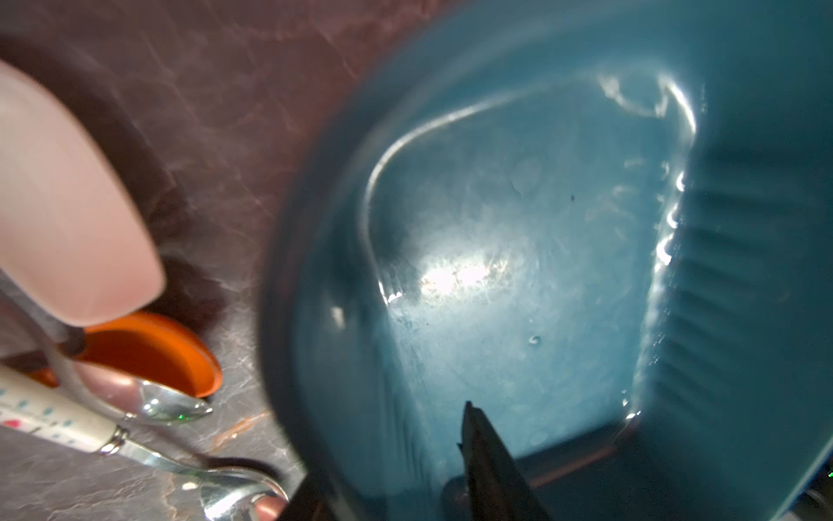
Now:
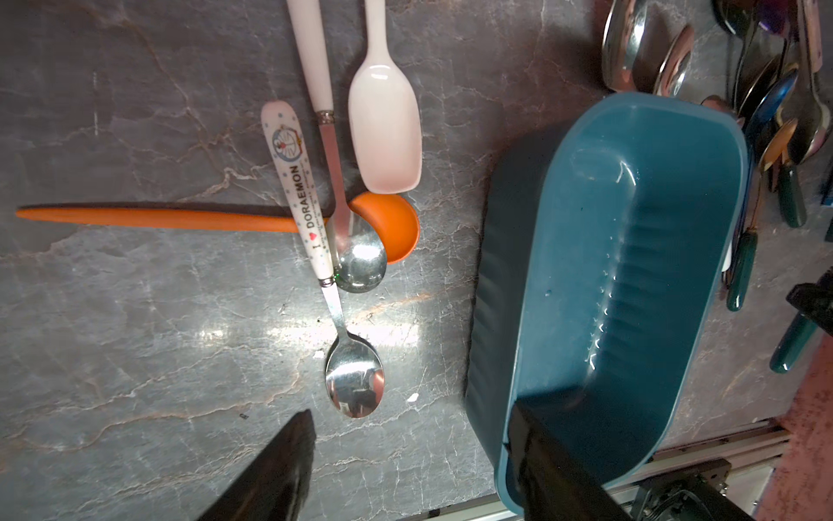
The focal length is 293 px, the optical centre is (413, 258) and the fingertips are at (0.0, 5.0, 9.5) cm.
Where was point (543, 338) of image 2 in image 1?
[547, 390]
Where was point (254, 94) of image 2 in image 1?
out of view
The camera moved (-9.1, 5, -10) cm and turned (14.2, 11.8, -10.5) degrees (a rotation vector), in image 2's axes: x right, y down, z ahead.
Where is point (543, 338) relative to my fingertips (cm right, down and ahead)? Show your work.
In image 1: (547, 390)
Lens distortion: small
With the camera's turn undone = (547, 390) rotated by (-14.2, -11.8, 10.5) degrees = (460, 498)
Disparity in y = 498 - 338 = 160 px
Pixels from centre = 498 - 258 = 240 px
Depth = (focal length * move down - pixels from centre * move ahead) / disparity = (293 * 5 - 240 * (-10)) / 160 = (1465 - (-2400)) / 160 = 3865 / 160 = 24.2 cm
Right of the camera: about 10.8 cm
Down from the camera: about 6.2 cm
From the fingertips = (right, down, depth) - fingertips = (10.8, 6.2, 24.2) - (0.0, 5.0, 9.5) = (10.8, 1.2, 14.7) cm
Between the fingers? no
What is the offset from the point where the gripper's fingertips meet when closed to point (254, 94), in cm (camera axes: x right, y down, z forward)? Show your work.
In image 1: out of view, so can't triangulate
Depth: about 14.1 cm
Right of the camera: about -7.6 cm
Down from the camera: about -7.4 cm
From the fingertips = (right, down, depth) - fingertips = (-7.6, -7.4, 14.1) - (0.0, 5.0, 9.5) = (-7.6, -12.4, 4.6) cm
Between the fingers? no
